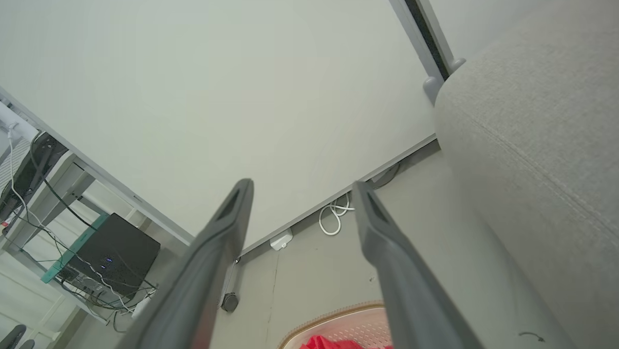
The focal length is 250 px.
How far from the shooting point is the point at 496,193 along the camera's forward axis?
0.944 ft

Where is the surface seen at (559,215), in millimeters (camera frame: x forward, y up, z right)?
(201, -34, 207)

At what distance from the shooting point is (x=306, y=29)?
1.991ft

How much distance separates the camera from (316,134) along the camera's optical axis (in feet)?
2.465

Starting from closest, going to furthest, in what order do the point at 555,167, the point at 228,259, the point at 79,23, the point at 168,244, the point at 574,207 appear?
the point at 228,259, the point at 574,207, the point at 555,167, the point at 79,23, the point at 168,244

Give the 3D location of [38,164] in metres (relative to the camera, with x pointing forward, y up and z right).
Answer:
(0.748, 0.032, -0.869)

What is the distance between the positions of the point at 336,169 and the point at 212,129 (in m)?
0.398

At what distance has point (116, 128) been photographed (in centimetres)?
72.1

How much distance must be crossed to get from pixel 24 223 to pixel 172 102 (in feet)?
2.402

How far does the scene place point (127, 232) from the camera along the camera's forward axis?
6.033ft

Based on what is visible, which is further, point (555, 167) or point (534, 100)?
point (534, 100)

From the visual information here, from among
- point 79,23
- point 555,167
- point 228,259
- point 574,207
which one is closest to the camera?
point 228,259

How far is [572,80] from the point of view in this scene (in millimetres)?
235

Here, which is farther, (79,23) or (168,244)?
(168,244)

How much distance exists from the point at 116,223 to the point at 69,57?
1.575 meters

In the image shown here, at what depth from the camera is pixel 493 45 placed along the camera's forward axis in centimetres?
38.3

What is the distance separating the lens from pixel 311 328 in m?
0.479

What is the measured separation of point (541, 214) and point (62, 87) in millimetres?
1032

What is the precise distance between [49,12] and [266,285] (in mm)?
986

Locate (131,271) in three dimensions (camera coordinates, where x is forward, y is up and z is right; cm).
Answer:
(167.8, -67.3, -123.5)

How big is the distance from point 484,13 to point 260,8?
544 mm

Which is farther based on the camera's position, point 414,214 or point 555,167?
point 414,214

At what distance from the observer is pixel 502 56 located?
33.9 cm
